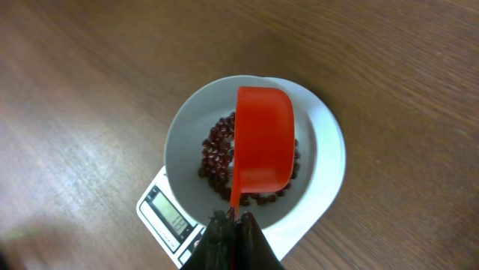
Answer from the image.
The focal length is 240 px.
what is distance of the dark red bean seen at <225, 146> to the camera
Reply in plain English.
The depth of the dark red bean seen at <225, 146> is 22.7 centimeters.
